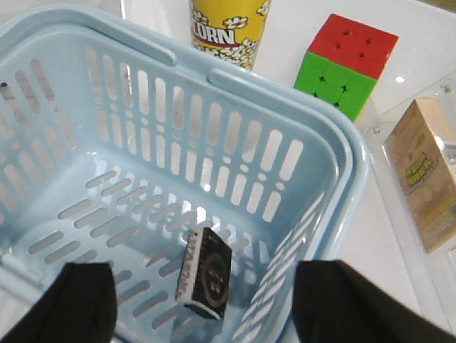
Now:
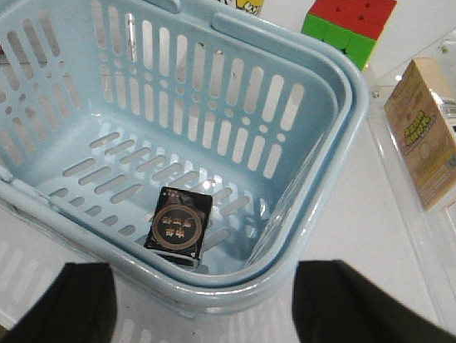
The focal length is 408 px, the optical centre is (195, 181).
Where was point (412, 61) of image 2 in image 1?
[414, 100]
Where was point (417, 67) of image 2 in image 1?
[419, 107]
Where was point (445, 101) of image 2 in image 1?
[448, 146]
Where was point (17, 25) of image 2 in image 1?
[9, 77]
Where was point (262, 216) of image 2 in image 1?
[262, 260]
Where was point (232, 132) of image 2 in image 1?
[231, 177]
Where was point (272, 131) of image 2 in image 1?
[271, 179]
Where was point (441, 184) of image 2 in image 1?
[443, 230]
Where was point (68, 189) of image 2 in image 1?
[63, 232]
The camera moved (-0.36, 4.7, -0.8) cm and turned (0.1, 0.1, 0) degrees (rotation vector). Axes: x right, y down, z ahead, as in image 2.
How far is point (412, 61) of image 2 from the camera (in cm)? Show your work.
Match in image 1: (414, 100)
Lens distortion: small
Corrected for the turn = (414, 100) rotated by (-0.1, -0.1, 0) degrees = (413, 101)
Parallax in y = 101 - 61 = 40 px
Pixels from centre = 101 - 181 = -80 px
Depth = (focal length * move down - pixels from centre * move ahead) / parallax = (408 * 4.7 - (-80) * (-0.8)) / 40 = (1917.6 - 64) / 40 = 1853.6 / 40 = 46.3 cm
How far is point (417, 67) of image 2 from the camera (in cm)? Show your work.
Match in image 1: (419, 107)
Lens distortion: small
Corrected for the turn = (419, 107) rotated by (-0.1, -0.1, 0) degrees = (418, 108)
Parallax in y = 108 - 67 = 41 px
Pixels from centre = 108 - 181 = -73 px
Depth = (focal length * move down - pixels from centre * move ahead) / parallax = (408 * 4.7 - (-73) * (-0.8)) / 41 = (1917.6 - 58.4) / 41 = 1859.2 / 41 = 45.3 cm
